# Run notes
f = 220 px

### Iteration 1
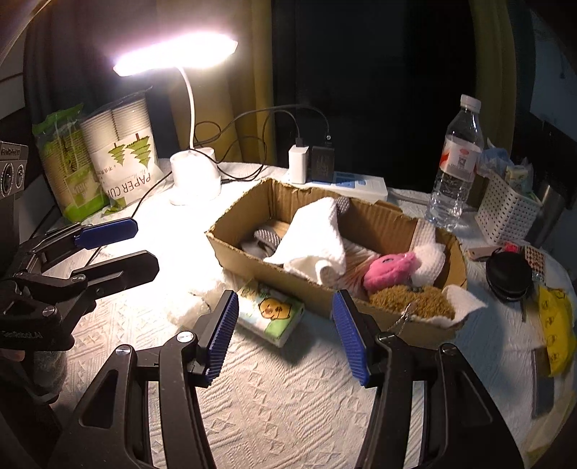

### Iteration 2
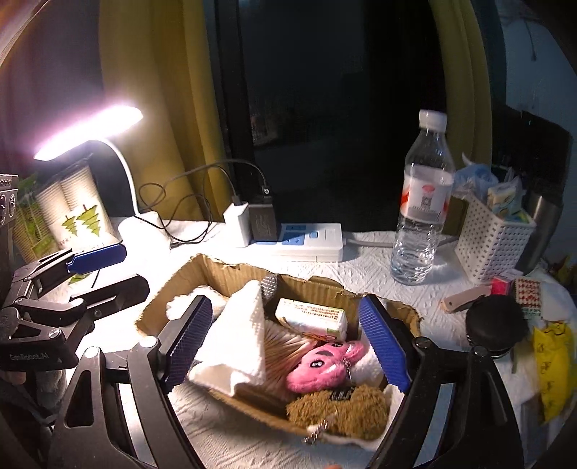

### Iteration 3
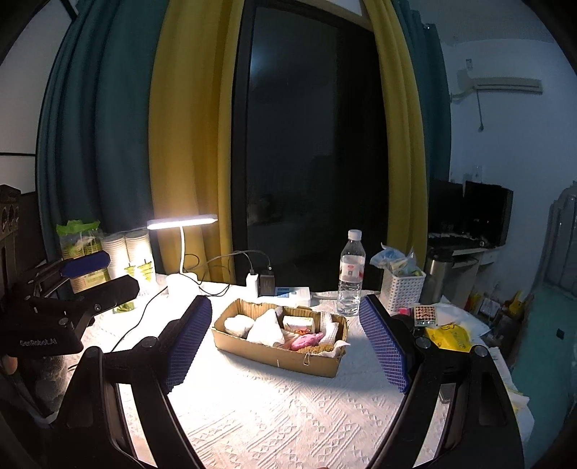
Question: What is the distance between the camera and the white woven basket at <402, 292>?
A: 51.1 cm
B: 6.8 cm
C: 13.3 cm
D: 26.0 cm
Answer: A

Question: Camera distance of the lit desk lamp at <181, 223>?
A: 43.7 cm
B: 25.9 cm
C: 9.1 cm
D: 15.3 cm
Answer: A

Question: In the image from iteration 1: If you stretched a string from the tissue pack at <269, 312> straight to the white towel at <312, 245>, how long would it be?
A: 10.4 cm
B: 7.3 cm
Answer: B

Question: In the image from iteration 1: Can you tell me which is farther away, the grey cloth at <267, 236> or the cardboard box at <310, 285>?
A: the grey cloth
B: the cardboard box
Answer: A

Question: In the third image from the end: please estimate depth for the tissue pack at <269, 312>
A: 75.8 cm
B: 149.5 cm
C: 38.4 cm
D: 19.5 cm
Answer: D

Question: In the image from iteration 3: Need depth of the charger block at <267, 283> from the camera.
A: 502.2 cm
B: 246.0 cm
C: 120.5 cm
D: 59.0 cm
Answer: D

